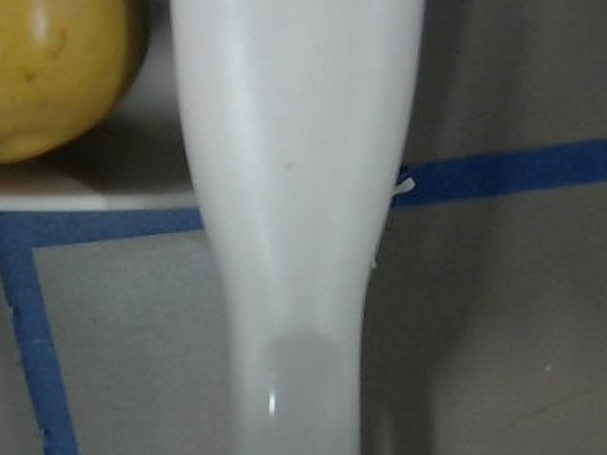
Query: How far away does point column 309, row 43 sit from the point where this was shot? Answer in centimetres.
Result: 11.6 centimetres
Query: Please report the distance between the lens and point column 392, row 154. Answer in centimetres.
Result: 12.7 centimetres
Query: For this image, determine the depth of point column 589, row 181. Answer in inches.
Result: 7.0 inches
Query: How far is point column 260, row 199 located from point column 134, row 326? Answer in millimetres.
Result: 86 millimetres
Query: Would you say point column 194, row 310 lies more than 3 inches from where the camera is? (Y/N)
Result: Y
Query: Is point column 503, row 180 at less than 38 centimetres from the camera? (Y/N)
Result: Y
